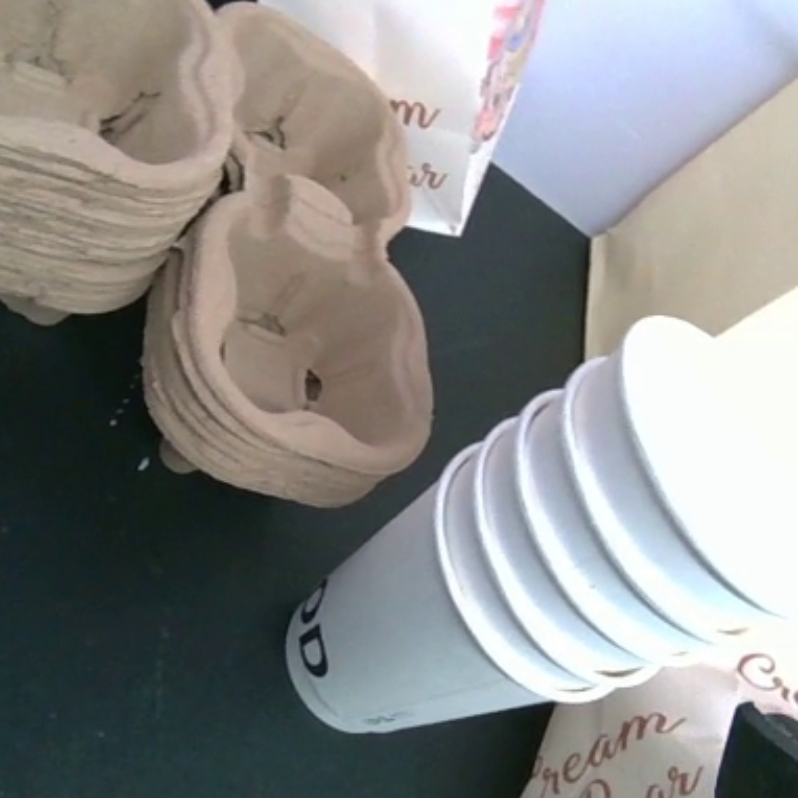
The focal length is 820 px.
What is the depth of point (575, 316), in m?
0.588
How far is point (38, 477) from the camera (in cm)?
29.6
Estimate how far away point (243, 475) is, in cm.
28.9
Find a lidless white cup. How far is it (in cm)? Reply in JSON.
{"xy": [560, 631], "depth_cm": 22.1}
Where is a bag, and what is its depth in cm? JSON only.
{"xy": [446, 36], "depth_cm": 36.0}
